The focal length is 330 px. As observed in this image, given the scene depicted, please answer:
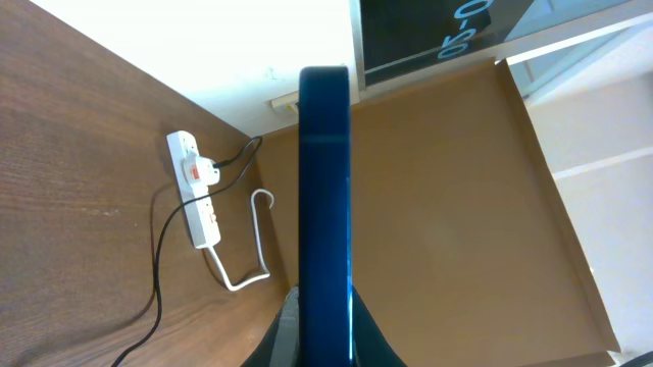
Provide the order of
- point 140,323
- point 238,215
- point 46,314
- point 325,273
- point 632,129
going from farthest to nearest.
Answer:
1. point 632,129
2. point 238,215
3. point 140,323
4. point 46,314
5. point 325,273

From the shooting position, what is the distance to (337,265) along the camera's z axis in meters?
0.07

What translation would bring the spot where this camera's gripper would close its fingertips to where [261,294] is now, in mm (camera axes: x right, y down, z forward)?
(-153, 224, 681)

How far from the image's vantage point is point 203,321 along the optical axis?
0.52 metres

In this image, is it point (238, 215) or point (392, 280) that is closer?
point (238, 215)

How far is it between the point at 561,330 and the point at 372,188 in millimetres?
601

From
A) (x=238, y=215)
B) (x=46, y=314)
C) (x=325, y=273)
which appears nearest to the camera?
(x=325, y=273)

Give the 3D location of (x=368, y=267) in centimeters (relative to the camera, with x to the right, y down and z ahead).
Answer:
(11.7, 23.4, 93.3)

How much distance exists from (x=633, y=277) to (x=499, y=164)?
1.83 m

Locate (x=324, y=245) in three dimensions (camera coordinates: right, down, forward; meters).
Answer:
(0.000, 0.012, 0.067)

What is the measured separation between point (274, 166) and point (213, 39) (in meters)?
0.54

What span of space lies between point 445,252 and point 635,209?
1.87 meters

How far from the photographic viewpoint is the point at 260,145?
1.05 meters

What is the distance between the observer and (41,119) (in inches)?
13.54

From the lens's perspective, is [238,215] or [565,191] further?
[565,191]

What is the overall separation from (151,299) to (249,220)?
1.371ft

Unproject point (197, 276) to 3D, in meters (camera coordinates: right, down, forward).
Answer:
(-0.211, 0.151, 0.539)

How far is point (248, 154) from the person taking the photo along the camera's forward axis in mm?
975

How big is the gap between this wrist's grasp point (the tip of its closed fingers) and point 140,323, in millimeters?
397

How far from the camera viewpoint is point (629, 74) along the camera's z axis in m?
1.74

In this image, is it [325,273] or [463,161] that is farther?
[463,161]

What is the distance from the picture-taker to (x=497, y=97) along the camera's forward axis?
0.94 meters

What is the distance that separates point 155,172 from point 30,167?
19.5 cm

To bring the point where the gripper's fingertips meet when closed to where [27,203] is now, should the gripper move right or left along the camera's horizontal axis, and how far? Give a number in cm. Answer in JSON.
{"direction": "left", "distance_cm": 27.8}

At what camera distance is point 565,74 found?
1.54 metres

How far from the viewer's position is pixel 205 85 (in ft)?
2.16

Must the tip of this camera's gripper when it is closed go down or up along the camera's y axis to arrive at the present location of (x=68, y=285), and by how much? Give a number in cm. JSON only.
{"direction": "down", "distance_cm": 6.6}
